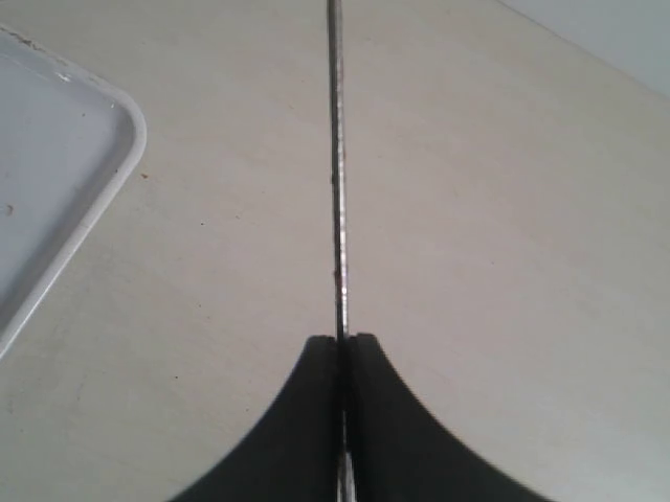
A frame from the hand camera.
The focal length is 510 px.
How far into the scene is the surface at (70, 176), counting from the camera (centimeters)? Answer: 29.0
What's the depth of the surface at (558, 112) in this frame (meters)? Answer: 0.378
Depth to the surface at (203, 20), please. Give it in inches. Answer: 13.1
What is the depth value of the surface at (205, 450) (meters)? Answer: 0.275
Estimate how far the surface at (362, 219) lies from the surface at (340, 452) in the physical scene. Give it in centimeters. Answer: 22.2
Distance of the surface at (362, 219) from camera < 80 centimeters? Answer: Yes.
